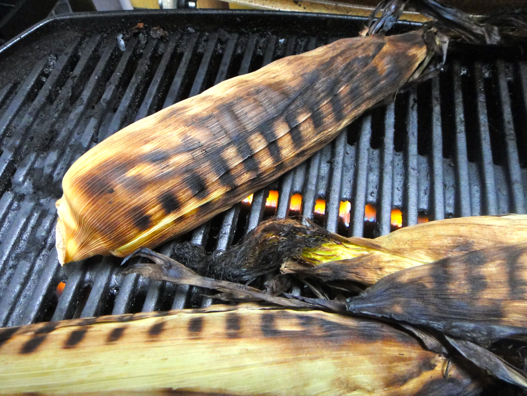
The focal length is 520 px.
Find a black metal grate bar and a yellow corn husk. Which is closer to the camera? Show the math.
Black metal grate bar: at (461, 147), depth ~ 31.1 cm
Yellow corn husk: at (222, 144), depth ~ 27.4 cm
Comparison: 27.4 < 31.1
Closer to the camera: yellow corn husk
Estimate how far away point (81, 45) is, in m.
0.361
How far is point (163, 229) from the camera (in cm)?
27.0
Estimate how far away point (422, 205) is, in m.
0.302
